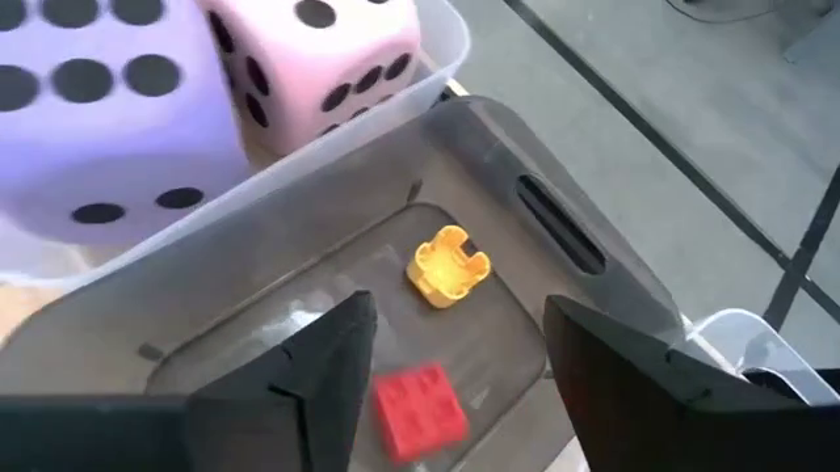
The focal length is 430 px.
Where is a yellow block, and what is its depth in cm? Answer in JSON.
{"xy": [448, 262], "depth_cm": 21.8}
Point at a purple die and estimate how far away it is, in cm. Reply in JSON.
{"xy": [100, 112], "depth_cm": 12.9}
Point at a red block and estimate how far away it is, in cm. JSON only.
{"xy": [420, 409], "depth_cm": 18.2}
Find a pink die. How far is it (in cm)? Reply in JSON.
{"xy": [334, 53], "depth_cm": 16.9}
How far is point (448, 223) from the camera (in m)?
0.244
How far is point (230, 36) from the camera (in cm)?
17.2
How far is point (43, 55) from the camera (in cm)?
13.1
